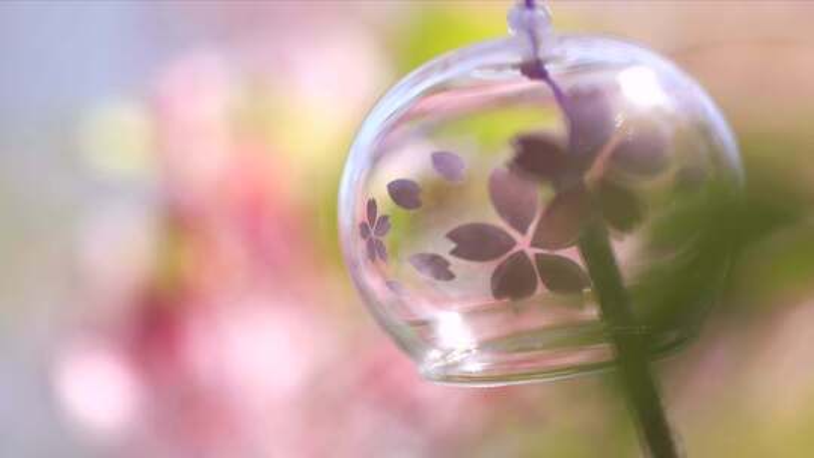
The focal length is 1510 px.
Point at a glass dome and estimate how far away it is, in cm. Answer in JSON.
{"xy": [529, 204], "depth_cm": 29.0}
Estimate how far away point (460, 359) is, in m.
0.31
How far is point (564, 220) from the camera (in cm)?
29.0
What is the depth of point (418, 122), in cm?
30.2
